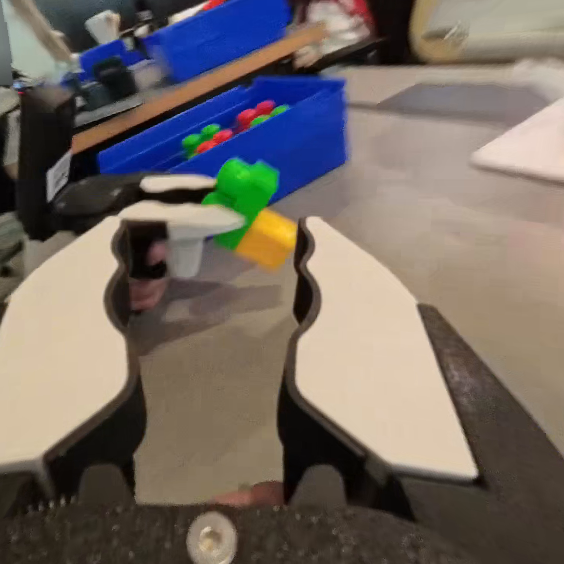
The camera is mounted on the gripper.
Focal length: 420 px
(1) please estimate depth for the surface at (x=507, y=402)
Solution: around 7.9 cm
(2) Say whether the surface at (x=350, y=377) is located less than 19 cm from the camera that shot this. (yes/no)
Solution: yes
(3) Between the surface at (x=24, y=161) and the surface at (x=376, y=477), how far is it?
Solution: around 30.8 cm
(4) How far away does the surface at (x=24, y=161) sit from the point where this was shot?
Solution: around 27.0 cm
